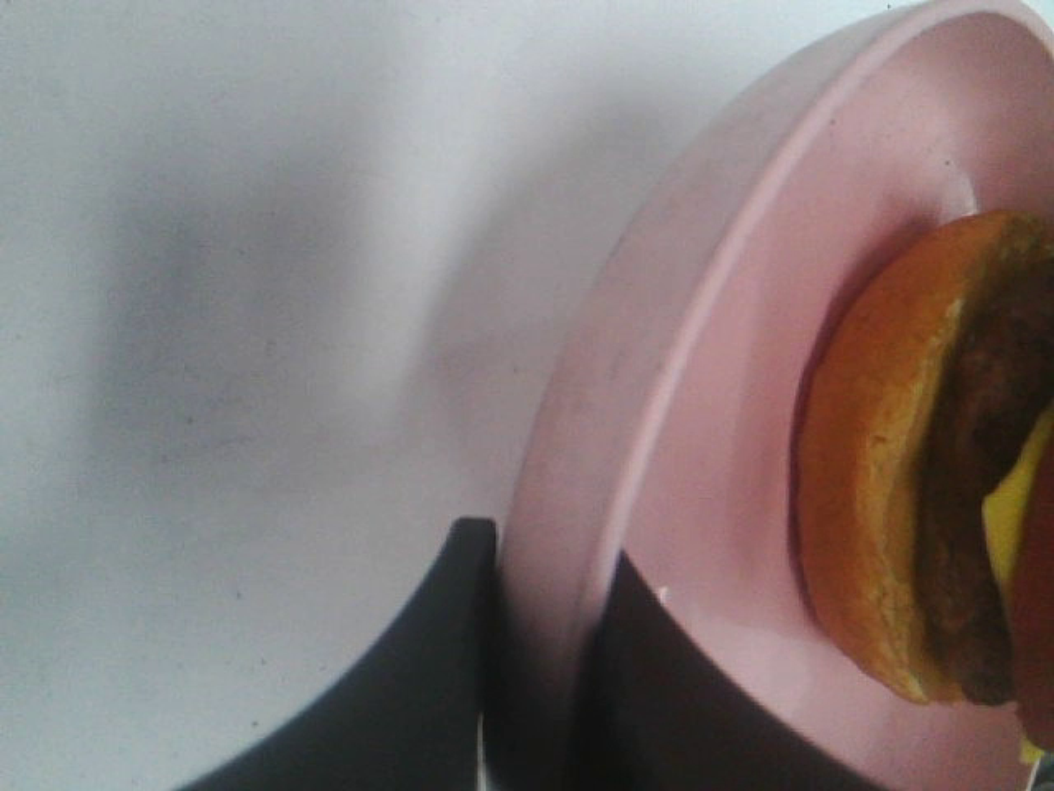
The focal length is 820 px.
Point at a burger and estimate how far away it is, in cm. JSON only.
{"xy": [923, 478], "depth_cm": 13.9}
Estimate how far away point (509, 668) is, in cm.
9.0
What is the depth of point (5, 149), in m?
0.131
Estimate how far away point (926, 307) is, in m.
0.141
